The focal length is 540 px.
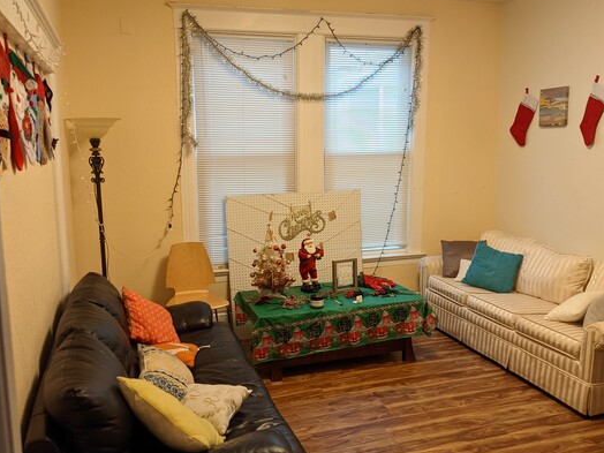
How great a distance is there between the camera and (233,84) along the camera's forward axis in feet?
14.0

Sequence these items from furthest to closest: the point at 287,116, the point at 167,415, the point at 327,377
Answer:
the point at 287,116 > the point at 327,377 > the point at 167,415

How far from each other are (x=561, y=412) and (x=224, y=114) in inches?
122

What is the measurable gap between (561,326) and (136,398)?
2638mm

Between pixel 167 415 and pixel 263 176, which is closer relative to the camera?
pixel 167 415

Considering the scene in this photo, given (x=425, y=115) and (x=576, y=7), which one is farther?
(x=425, y=115)

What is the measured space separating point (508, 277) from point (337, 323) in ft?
4.70

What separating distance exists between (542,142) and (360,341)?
7.32ft

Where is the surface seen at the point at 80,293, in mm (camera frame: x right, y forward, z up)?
(-1112, 2762, -335)

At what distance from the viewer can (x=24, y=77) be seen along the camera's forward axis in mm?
2135

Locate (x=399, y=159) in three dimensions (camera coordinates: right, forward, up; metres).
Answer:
(0.85, 4.73, 0.58)

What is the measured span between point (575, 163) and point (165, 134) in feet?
10.1

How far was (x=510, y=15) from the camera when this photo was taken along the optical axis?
4649 mm

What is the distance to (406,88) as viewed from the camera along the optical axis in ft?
15.2

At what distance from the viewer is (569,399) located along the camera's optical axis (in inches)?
124

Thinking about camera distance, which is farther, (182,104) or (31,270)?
(182,104)

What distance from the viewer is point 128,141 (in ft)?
13.3

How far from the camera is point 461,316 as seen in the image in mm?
4139

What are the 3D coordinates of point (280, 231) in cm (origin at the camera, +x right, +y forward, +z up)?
(-17, 436, -4)

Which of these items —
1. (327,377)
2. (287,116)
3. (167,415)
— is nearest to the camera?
(167,415)

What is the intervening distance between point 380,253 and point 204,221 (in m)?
1.56

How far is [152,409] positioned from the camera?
1.80 metres

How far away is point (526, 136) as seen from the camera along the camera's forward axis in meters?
4.54
